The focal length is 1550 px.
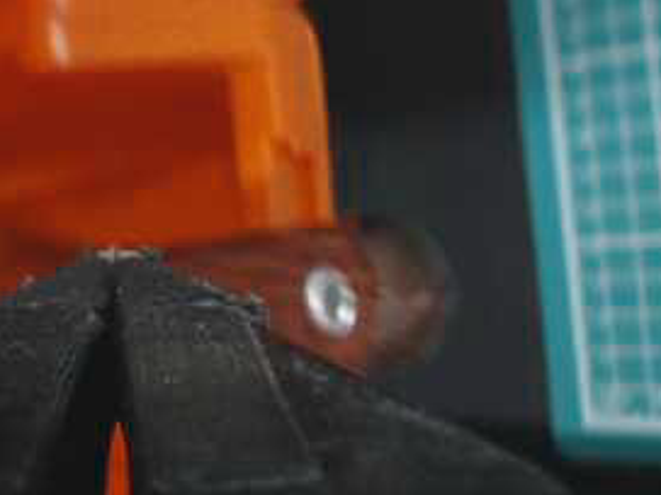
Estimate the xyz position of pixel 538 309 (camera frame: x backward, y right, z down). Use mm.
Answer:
(-446, 58, 17)

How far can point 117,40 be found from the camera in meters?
0.29

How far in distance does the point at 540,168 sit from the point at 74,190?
0.449 feet

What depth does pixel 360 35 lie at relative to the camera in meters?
0.48

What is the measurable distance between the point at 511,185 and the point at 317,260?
0.20 meters

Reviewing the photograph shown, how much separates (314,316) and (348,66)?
0.774 feet

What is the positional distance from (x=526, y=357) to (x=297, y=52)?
0.17 m

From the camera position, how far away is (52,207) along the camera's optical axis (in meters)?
0.39

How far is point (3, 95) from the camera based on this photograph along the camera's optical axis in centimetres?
31.5

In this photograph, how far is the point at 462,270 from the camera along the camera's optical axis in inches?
18.14

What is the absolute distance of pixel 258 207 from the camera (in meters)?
0.30

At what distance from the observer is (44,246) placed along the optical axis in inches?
15.36

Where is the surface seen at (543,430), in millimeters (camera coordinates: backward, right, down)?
(-448, 60, 52)

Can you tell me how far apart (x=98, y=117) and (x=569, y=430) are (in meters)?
0.17

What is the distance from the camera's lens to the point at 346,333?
0.830 ft

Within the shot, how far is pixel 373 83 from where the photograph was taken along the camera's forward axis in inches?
18.79

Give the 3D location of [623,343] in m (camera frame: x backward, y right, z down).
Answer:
(-0.429, 0.078, 0.026)

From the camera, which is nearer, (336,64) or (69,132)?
(69,132)

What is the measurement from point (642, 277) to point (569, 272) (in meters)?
0.02
